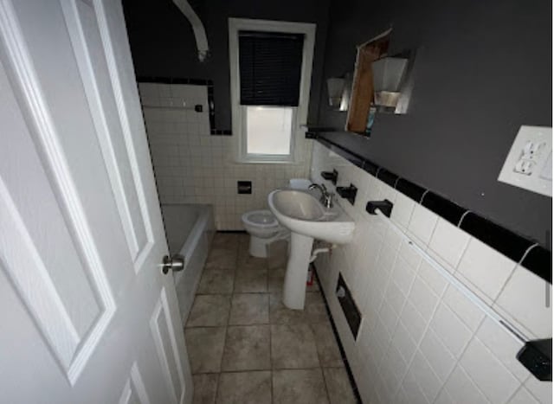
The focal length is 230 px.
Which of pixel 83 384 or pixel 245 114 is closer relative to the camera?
pixel 83 384

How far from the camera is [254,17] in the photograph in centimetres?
186

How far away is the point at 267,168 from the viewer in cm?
236

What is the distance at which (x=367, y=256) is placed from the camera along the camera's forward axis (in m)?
1.15

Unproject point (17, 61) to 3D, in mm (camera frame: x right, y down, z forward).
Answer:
(-341, -185, 299)

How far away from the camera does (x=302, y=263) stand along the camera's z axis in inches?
62.6

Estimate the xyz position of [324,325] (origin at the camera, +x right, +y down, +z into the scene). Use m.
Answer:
(0.34, 0.89, 1.62)

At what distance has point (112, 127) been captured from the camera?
0.51 meters

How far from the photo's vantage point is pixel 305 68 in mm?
2045

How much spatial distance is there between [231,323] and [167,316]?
87cm

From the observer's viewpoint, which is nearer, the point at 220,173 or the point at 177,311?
the point at 177,311

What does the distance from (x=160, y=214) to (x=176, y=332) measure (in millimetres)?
515

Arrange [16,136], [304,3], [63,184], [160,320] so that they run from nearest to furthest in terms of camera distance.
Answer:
[16,136], [63,184], [160,320], [304,3]

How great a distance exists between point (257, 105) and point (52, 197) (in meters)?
2.02

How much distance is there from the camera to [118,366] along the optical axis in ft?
1.72

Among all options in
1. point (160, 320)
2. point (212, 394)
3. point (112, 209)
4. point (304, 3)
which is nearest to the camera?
point (112, 209)

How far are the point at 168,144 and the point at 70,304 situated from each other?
6.81ft

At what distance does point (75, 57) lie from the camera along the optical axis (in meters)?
0.41

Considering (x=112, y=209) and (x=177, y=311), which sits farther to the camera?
(x=177, y=311)

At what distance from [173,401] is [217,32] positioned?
7.94ft

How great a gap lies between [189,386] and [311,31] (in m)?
2.58

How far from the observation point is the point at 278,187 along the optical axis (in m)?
2.45

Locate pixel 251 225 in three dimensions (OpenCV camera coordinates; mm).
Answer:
(-236, 216, 2098)
